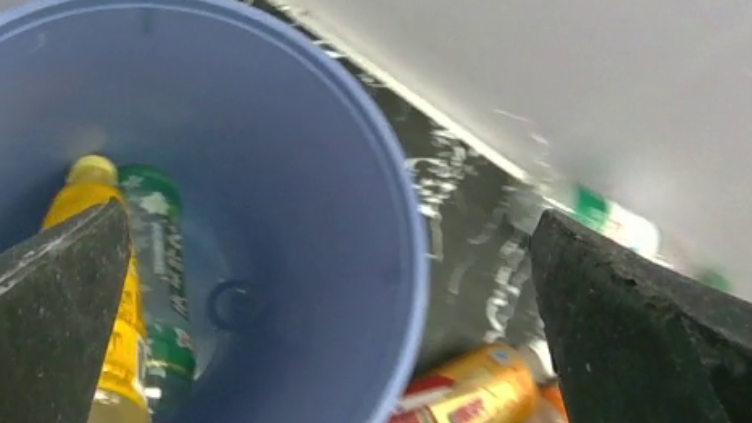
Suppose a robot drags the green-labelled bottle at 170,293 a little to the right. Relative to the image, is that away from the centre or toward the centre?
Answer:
toward the centre
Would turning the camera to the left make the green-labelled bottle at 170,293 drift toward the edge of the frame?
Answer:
no
